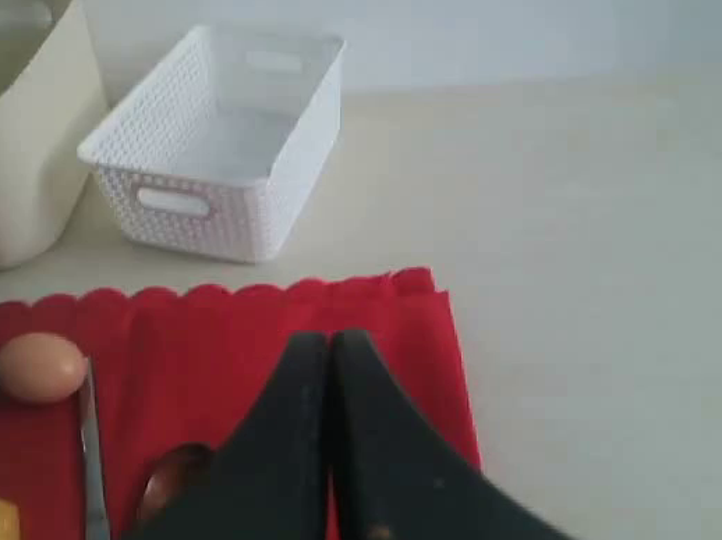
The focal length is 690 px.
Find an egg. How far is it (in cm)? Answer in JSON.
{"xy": [38, 368], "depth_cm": 41.1}
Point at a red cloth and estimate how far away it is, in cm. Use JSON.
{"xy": [184, 363], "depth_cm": 44.2}
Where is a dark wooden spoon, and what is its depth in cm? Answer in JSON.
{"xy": [180, 468], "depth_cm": 38.0}
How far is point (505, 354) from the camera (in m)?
0.438
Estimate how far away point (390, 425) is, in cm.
8.5
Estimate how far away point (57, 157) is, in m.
0.528
